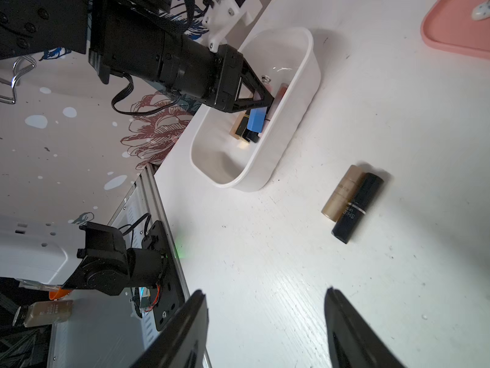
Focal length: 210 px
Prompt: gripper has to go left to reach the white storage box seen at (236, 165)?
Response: yes

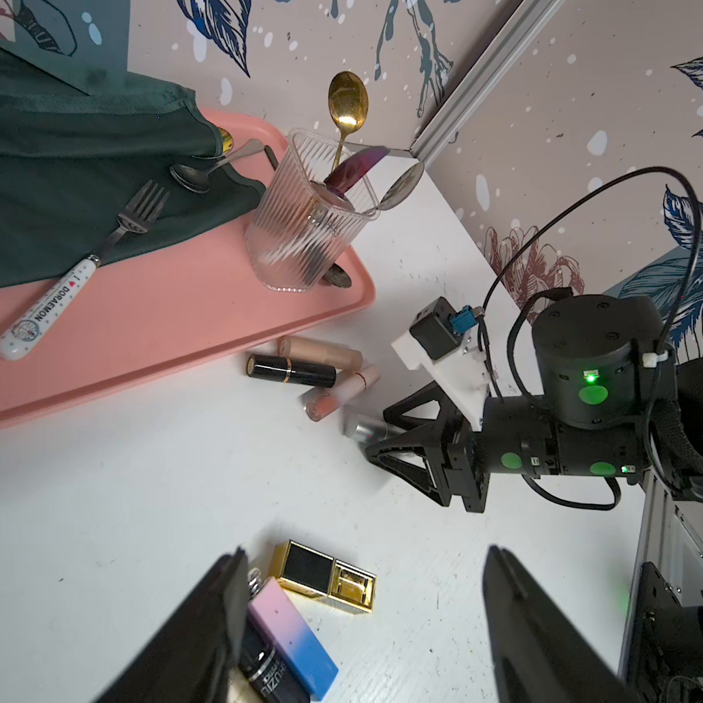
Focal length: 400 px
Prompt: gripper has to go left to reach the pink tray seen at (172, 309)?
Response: yes

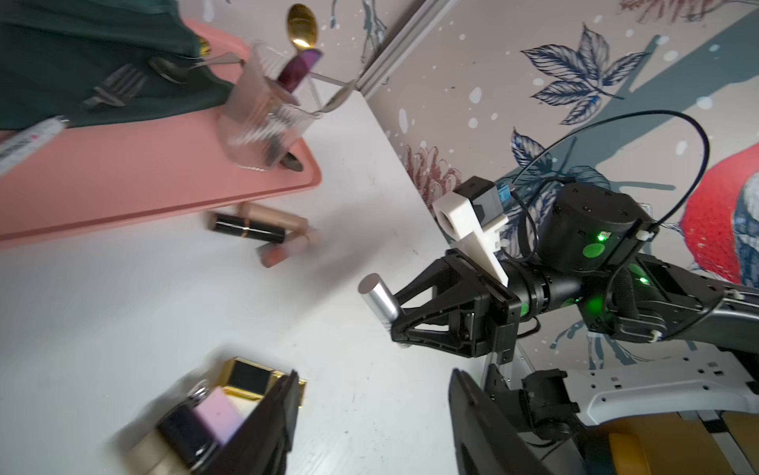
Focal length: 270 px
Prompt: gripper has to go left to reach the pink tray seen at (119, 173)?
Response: yes

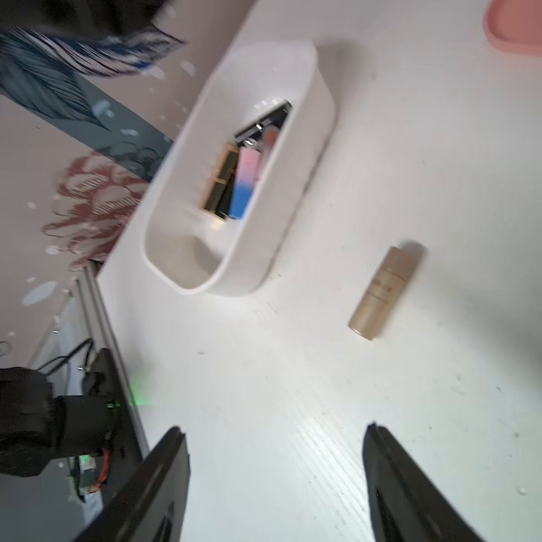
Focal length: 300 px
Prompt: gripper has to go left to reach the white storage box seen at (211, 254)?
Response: yes

